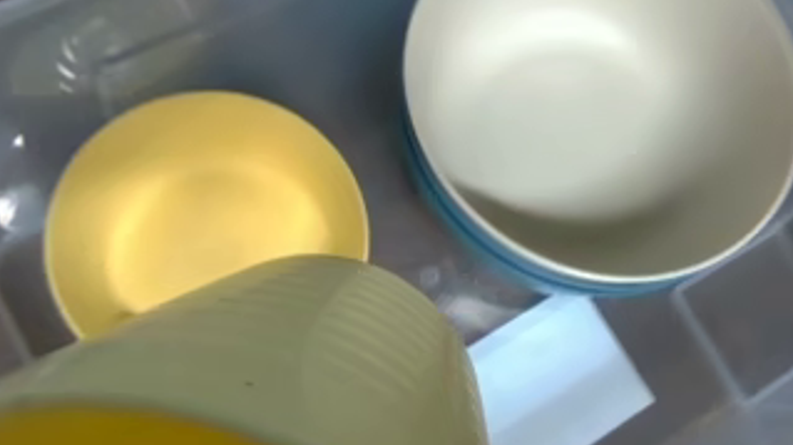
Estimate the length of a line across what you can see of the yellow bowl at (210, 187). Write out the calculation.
Real size ≈ 11.4 cm
Opposite edges: (45, 240), (341, 157)
Size in pixels = √((341 - 45)² + (240 - 157)²) = 307 px
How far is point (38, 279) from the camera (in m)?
0.358
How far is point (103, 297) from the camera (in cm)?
31.6
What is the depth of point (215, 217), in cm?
34.4
